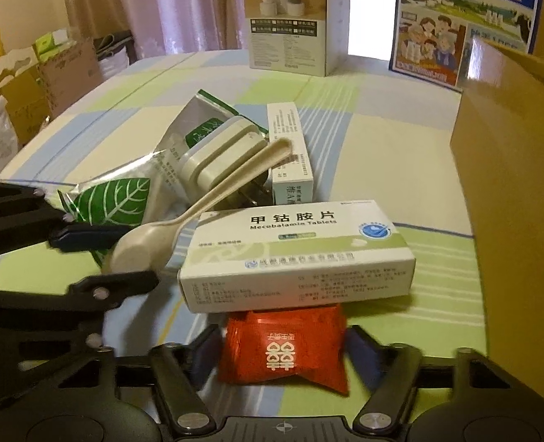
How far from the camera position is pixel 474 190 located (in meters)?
0.206

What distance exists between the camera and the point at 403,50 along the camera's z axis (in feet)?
1.385

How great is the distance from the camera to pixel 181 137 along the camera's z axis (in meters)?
0.228

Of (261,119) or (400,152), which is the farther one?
(261,119)

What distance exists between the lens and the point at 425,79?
42.8 cm

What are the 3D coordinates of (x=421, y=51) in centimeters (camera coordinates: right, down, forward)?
(23.1, -27.9, 40.3)

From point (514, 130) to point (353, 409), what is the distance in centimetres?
18.1

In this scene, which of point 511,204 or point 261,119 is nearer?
point 511,204

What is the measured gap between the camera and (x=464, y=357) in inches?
2.91

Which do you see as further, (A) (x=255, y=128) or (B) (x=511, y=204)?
(A) (x=255, y=128)

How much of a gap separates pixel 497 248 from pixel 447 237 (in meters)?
0.050

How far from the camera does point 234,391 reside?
13.9 centimetres

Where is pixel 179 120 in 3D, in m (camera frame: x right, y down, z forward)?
(-0.083, -0.092, 0.263)

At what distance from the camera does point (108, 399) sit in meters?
0.055

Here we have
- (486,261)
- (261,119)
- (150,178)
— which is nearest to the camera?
(486,261)

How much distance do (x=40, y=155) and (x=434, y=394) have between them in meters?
0.514

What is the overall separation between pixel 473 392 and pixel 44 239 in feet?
0.647

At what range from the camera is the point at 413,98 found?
1.228 feet

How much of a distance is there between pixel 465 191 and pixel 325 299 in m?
0.172

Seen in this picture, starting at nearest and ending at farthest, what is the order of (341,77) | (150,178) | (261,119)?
(150,178), (261,119), (341,77)

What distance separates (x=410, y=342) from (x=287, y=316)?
0.072 metres

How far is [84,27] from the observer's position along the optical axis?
130.5 centimetres

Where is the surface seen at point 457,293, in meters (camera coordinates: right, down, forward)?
(0.118, 0.043, 0.170)
